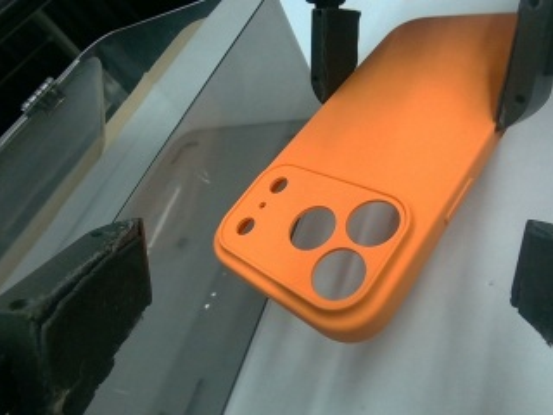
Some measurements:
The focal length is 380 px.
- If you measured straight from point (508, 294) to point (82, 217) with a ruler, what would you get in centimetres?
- Approximately 32.5cm.
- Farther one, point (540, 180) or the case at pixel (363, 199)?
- Point (540, 180).
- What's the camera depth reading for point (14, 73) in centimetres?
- Approximately 131.1cm.
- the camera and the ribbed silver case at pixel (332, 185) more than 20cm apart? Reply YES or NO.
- I can't find the ribbed silver case in this picture.
